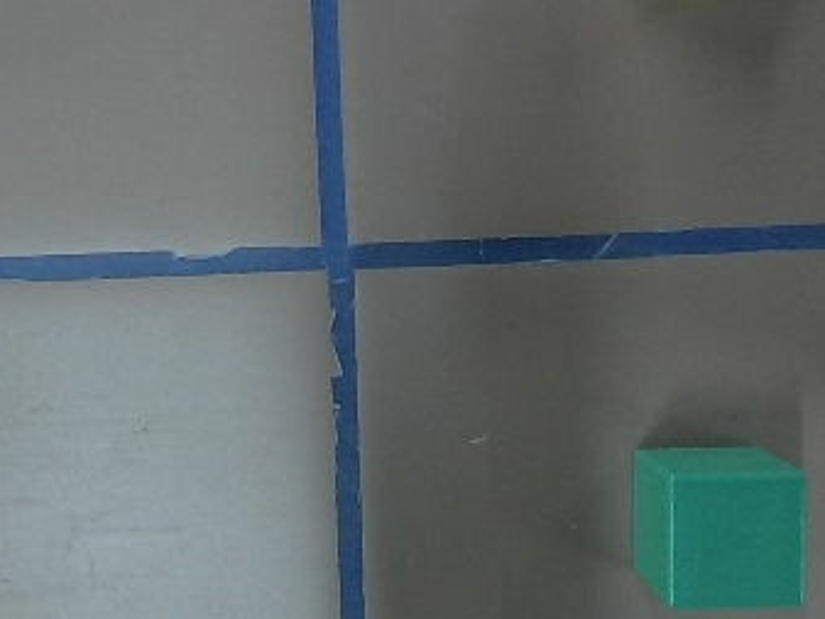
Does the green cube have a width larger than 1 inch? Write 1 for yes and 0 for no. 1
